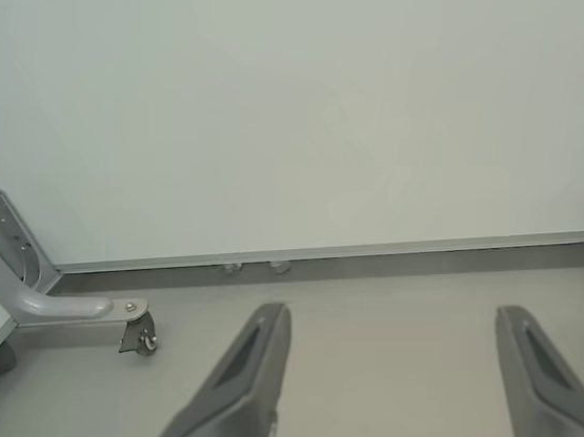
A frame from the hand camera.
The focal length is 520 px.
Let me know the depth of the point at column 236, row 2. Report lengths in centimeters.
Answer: About 62.9 centimeters
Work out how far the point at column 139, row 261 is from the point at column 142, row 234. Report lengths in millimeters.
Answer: About 58 millimeters
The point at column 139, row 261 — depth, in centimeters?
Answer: About 89.4 centimeters
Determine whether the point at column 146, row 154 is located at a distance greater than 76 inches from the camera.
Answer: No
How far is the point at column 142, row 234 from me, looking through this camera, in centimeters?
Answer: About 85.9 centimeters
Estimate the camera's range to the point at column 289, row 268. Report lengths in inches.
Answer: About 35.7 inches
